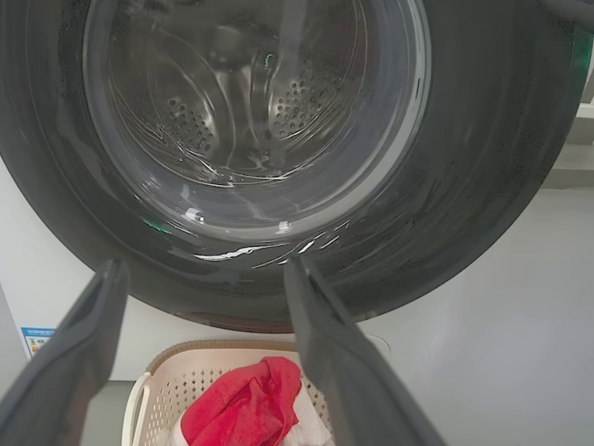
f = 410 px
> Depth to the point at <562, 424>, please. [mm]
686 mm.
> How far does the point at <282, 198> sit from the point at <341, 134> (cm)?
9.6 cm.
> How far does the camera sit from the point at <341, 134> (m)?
0.449 m.
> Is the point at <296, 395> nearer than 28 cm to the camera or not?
No.
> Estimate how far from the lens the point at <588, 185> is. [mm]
1556 mm.
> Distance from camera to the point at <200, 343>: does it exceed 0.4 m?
Yes.
